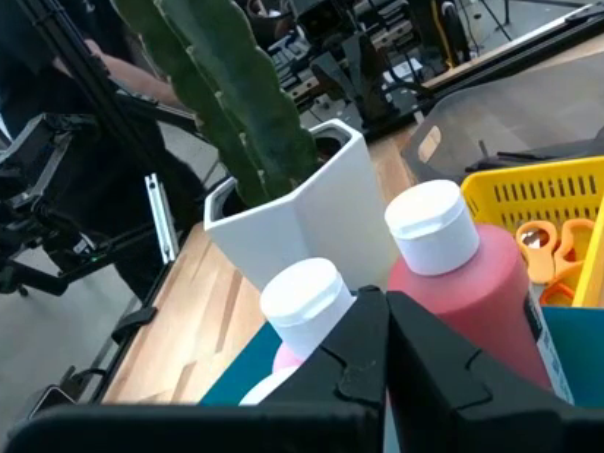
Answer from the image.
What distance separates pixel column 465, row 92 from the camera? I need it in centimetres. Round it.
approx. 48 centimetres
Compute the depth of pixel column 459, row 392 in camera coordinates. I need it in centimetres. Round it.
approx. 6 centimetres
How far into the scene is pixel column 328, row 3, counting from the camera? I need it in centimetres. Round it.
approx. 52 centimetres
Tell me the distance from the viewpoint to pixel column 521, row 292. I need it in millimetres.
approx. 155 millimetres
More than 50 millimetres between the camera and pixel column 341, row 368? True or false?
true
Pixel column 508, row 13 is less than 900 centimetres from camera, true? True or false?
true
